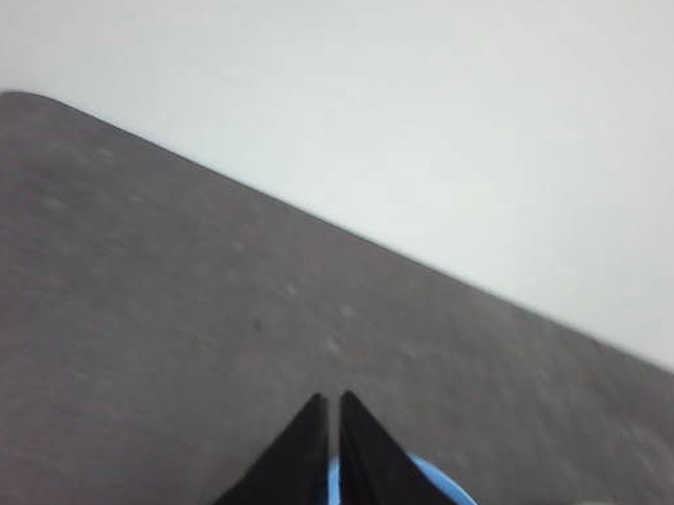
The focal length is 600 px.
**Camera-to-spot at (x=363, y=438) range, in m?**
Its depth is about 0.099 m.

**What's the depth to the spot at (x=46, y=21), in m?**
The camera is 0.647 m from the spot at (x=46, y=21).

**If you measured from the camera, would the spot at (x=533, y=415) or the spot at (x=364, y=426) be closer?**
Pretty sure it's the spot at (x=364, y=426).

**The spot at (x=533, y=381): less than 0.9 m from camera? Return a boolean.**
True

